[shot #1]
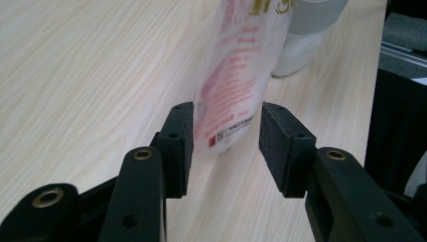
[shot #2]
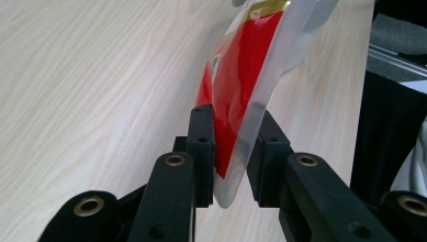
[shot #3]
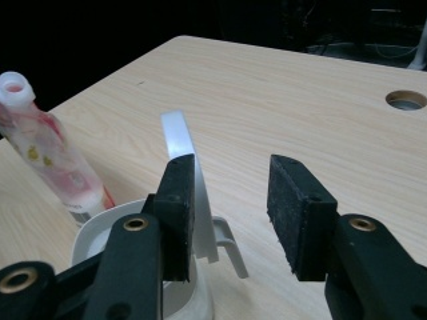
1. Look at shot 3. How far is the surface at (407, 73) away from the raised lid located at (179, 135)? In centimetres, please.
45.3
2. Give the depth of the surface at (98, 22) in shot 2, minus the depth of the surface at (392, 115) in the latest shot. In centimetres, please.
-7.8
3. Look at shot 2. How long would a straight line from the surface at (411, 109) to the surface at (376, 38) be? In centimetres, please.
118.3
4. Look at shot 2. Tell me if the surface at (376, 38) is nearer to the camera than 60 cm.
no
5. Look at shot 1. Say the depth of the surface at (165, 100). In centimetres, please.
25.2
